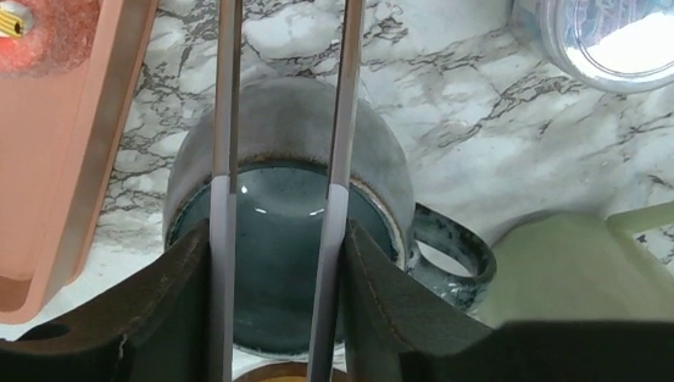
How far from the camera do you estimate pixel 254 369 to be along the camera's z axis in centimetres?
31.0

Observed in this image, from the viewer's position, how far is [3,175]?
0.231m

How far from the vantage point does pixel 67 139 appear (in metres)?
0.224

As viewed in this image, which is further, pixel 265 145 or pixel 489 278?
pixel 489 278

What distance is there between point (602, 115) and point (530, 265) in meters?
0.076

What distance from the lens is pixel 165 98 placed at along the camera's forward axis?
0.236 meters

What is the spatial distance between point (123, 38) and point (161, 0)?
0.030 meters

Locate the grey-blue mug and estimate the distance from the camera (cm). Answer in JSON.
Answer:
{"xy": [283, 231], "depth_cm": 17.8}

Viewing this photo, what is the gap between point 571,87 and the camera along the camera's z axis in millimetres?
238

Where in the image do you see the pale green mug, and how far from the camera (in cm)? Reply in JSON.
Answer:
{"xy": [575, 267], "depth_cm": 22.6}

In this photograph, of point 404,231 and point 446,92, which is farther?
point 446,92

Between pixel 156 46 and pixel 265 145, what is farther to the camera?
pixel 156 46

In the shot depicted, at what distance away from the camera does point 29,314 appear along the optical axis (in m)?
0.242

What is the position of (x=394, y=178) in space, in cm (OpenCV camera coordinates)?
(1.9, -0.4, 18.1)

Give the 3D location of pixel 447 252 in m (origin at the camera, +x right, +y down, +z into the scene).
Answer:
(0.045, 0.025, 0.222)

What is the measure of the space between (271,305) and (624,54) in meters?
0.147

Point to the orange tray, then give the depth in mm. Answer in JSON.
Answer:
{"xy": [88, 109], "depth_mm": 199}

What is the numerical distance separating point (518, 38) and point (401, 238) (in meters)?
0.111

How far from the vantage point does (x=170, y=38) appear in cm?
22.3

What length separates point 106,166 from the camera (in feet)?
0.809
